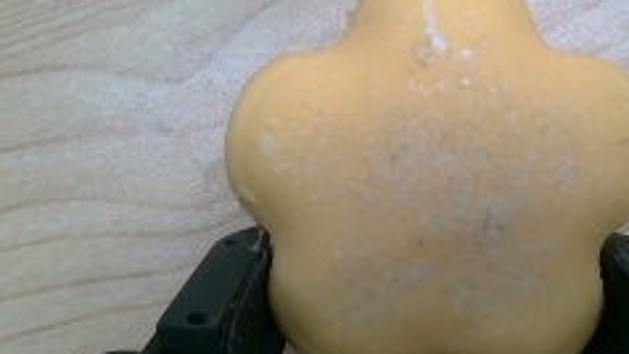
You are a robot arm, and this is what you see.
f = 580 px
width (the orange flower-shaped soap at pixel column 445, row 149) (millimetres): 58
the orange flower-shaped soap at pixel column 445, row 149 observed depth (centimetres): 7.6
